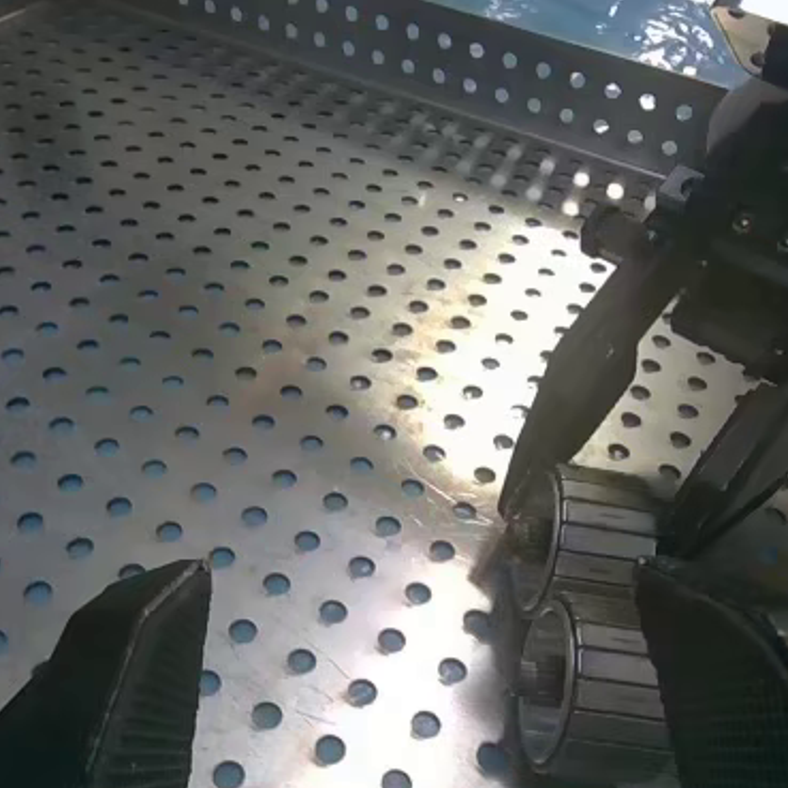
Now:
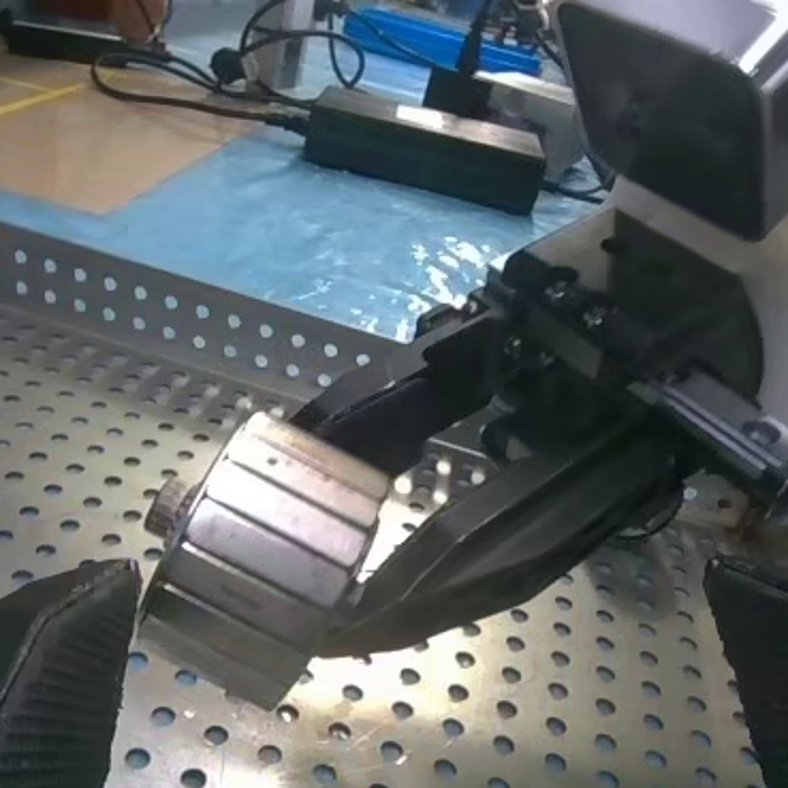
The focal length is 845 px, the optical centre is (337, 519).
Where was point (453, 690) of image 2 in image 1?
[490, 339]
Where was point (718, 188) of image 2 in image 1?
moved
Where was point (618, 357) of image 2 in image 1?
moved
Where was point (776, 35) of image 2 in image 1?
moved
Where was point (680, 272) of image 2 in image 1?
moved
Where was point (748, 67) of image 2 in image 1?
moved
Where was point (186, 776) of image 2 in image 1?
[235, 370]
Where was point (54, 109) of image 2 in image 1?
out of view
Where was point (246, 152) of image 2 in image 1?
out of view
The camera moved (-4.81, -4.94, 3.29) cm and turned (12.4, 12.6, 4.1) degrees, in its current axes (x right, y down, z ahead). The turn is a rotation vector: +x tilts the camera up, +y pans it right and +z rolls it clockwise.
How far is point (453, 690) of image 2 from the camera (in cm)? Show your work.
Match in image 1: (490, 339)
Lens distortion: small
Corrected for the turn = (490, 339) rotated by (-12.4, -12.6, -4.1) degrees = (294, 523)
Shift in y = 523 - 690 = -167 px
Pixels from centre = 523 - 519 = 4 px
Depth = (focal length · move down - pixels from centre · move ahead) / shift = (845 · (-4.94) - 4 · 3.29) / (-167) = (-4174.3 - 13.16) / (-167) = -4187.46 / (-167) = 25.1 cm
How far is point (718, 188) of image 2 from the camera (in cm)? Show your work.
Match in image 1: it moved, so can't triangulate
Estimated depth ≈ 13.5 cm
